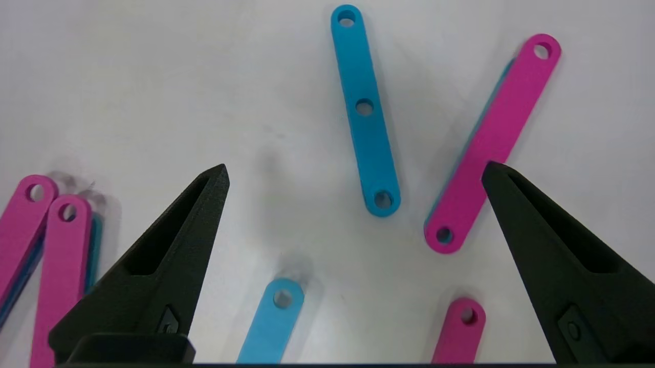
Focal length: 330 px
Horizontal centring check: should the pink bar near x=462, y=200 move left or right, with the camera held still?
left

left or right: which way must the magenta-pink bar near x=456, y=350 shift to be centred horizontally in the frame?
left

The magenta-pink bar near x=456, y=350 remains still. In the picture, must the pink bar near x=462, y=200 travel down or up to get to it?
down

Based on the image, is the pink bar near x=462, y=200 less than 1.7 inches across? (Y/N)
Y

